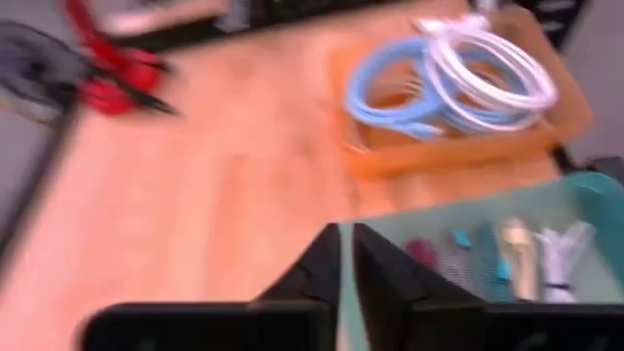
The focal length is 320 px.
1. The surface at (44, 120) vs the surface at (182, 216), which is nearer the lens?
Between the surface at (44, 120) and the surface at (182, 216), the one more in the foreground is the surface at (182, 216).
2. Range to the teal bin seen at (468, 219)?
The distance from the camera to the teal bin seen at (468, 219) is 12.8 inches.
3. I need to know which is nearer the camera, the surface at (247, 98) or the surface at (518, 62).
When the surface at (247, 98) and the surface at (518, 62) are compared by distance to the camera, the closer is the surface at (518, 62).
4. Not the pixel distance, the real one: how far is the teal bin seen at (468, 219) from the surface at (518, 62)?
The surface at (518, 62) lies at a distance from the teal bin seen at (468, 219) of about 6.8 inches.
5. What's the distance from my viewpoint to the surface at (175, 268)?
The camera sees the surface at (175, 268) at a depth of 14.8 inches.
